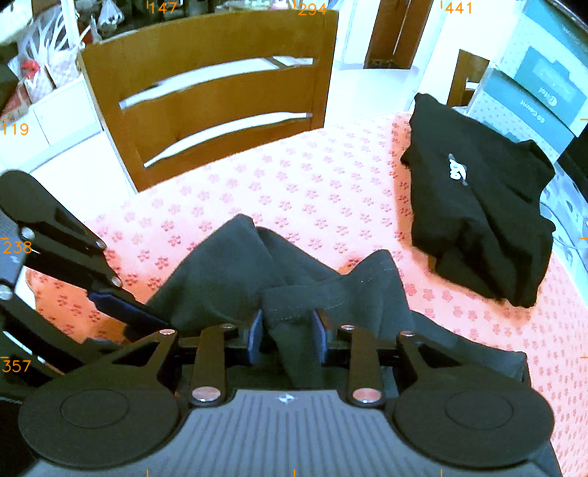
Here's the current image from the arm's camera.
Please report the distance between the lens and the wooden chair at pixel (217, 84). Around 15.2 in.
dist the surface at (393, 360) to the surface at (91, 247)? Around 6.6 in.
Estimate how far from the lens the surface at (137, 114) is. Around 12.8 in.
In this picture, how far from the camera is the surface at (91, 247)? Around 5.3 in.
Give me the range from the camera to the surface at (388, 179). Around 11.0 in.
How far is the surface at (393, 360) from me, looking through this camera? Around 3.3 in.
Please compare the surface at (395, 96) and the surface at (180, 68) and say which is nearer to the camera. The surface at (180, 68).
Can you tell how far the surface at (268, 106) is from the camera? Around 18.0 in.
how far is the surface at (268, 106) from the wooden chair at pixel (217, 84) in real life Around 4.3 in.
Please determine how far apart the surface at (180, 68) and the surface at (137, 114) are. Around 3.8 in.
